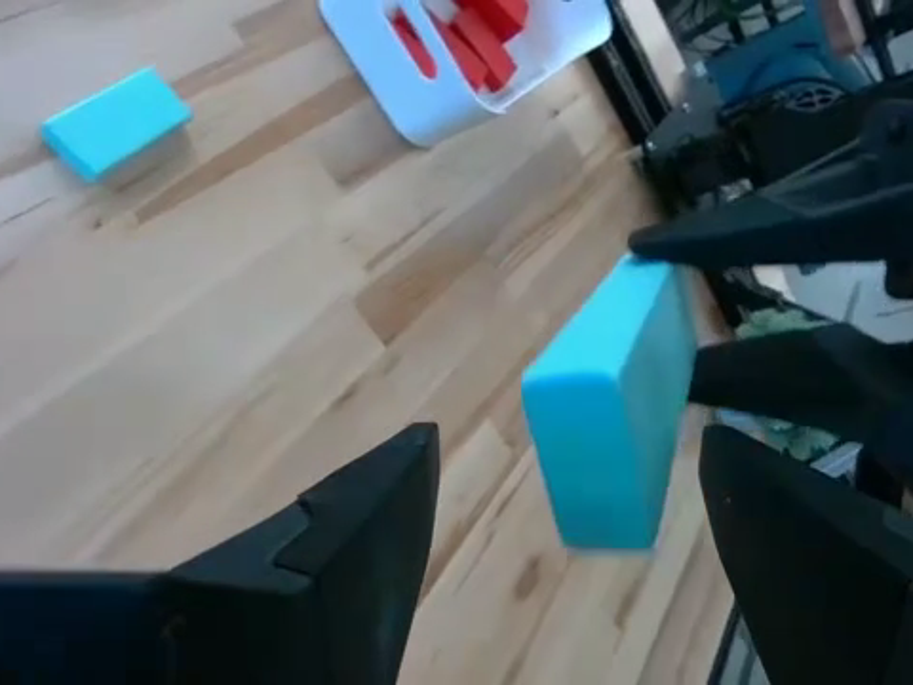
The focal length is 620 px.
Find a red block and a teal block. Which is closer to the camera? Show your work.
Red block: pixel (472, 29), depth: about 47.4 cm
Teal block: pixel (130, 115), depth: about 29.9 cm
Depths: 29.9 < 47.4
Closer: teal block
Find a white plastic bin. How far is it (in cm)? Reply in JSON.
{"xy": [434, 107], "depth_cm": 39.6}
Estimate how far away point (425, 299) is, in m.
0.426
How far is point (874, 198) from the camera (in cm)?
13.1
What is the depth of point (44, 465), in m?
0.269
